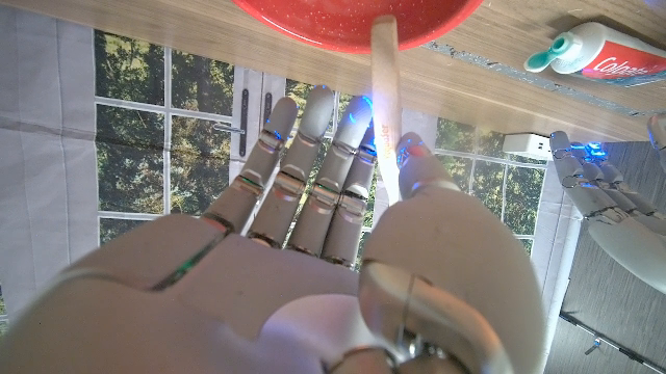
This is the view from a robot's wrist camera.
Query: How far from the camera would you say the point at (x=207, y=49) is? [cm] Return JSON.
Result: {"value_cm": 40.5}
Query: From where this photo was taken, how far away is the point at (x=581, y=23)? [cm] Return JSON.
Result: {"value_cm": 20.4}
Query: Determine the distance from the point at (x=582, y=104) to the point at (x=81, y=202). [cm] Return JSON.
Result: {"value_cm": 89.2}
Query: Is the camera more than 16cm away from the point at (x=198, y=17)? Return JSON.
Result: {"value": true}
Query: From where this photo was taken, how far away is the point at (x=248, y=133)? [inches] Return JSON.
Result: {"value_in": 19.2}
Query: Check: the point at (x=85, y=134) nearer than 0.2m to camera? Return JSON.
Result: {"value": false}
